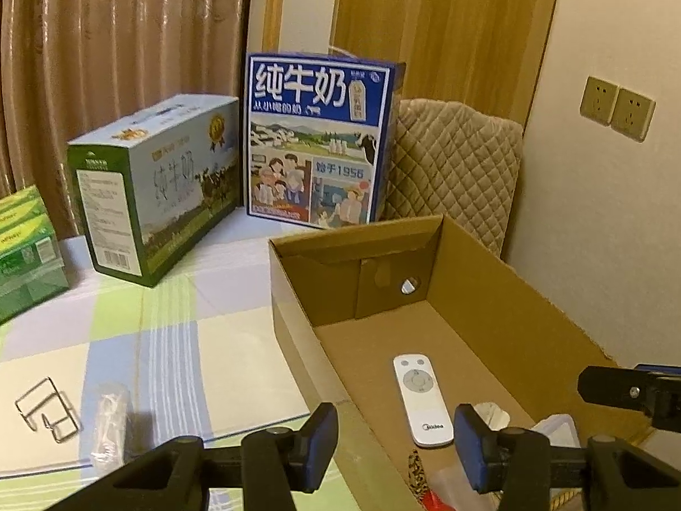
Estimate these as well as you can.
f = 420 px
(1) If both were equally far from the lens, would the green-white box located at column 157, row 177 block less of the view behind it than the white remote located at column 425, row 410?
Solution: no
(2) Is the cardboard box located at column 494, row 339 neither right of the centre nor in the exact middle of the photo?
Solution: no
